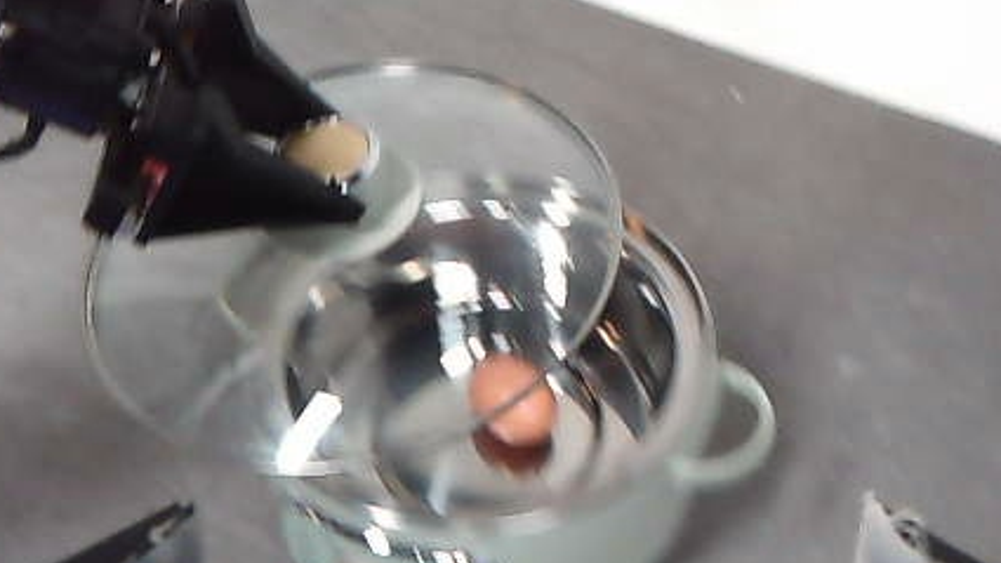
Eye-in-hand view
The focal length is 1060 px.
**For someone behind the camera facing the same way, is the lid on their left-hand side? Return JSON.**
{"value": "yes"}

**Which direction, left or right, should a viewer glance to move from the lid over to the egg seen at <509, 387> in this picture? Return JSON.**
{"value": "right"}

